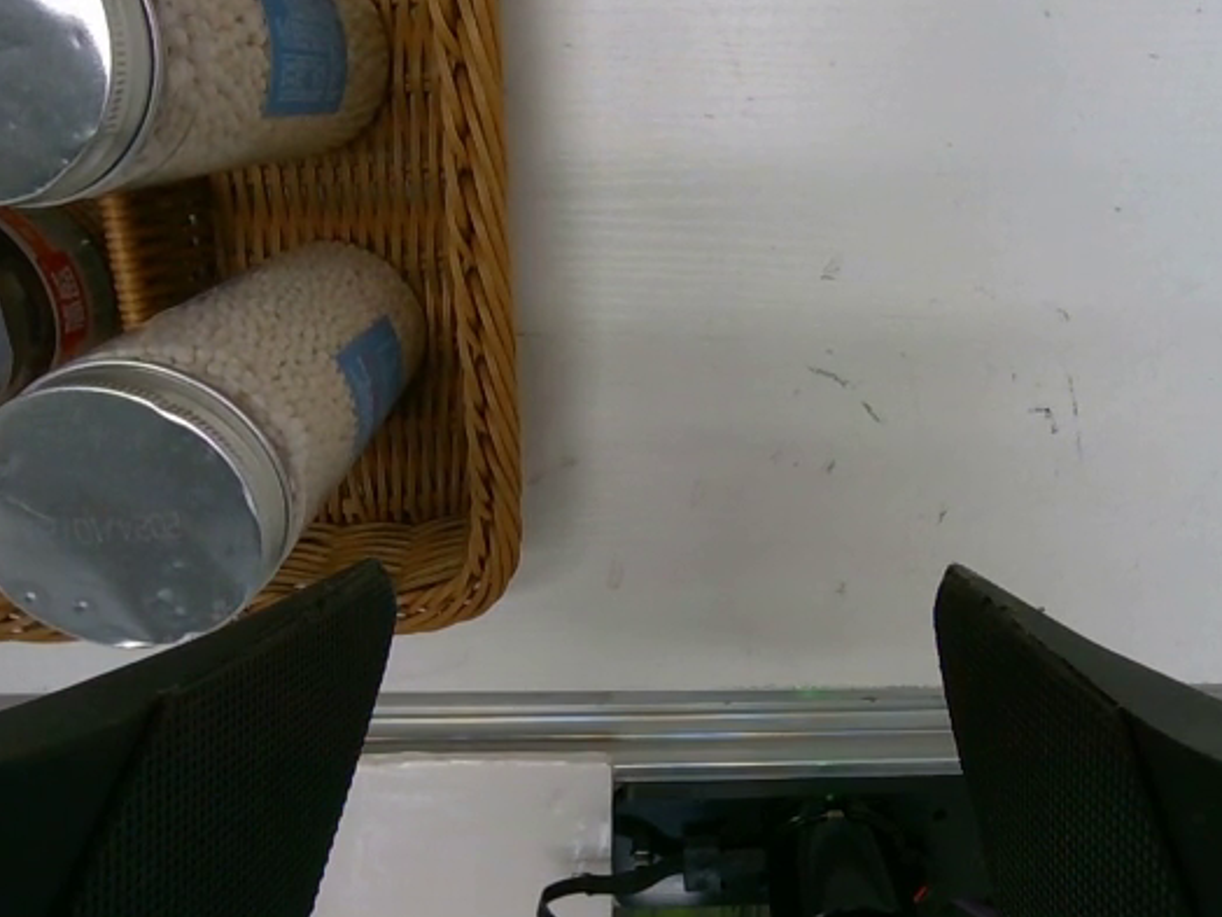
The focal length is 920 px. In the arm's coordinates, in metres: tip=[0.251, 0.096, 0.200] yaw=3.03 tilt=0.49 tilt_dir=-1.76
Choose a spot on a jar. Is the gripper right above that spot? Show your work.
Jar: at (136, 495)
Going straight down, the gripper lands at: (661, 316)
Offset right in the image ≈ -0.099 m
Offset up in the image ≈ 0.003 m
Image right, in the arm's axes = (cos(yaw), sin(yaw)) = (cos(3.03), sin(3.03)) = (-0.994, 0.111)
Image up, in the arm's axes = (-sin(yaw), cos(yaw)) = (-0.111, -0.994)
Move = offset right · image right + offset up · image up = -0.099 · (-0.994, 0.111) + 0.003 · (-0.111, -0.994) = (0.098, -0.014) m
Goal = tip + move = (0.251, 0.096) + (0.098, -0.014) = (0.349, 0.082) m
Length of the move = √(0.098² + (-0.014)²) = 0.099 m
Lined up (within 0.02 m)? 0.099 ≥ 0.02, so no
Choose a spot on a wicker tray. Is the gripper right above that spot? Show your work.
Wicker tray: at (427, 502)
Going straight down, the gripper lands at: (661, 316)
Offset right in the image ≈ -0.087 m
Offset up in the image ≈ -0.068 m
Image right, in the arm's axes = (cos(yaw), sin(yaw)) = (cos(3.03), sin(3.03)) = (-0.994, 0.111)
Image up, in the arm's axes = (-sin(yaw), cos(yaw)) = (-0.111, -0.994)
Move = offset right · image right + offset up · image up = -0.087 · (-0.994, 0.111) + (-0.068) · (-0.111, -0.994) = (0.094, 0.058) m
Goal = tip + move = (0.251, 0.096) + (0.094, 0.058) = (0.345, 0.154) m
Length of the move = √(0.094² + 0.058²) = 0.110 m
Lined up (within 0.02 m)? 0.110 ≥ 0.02, so no
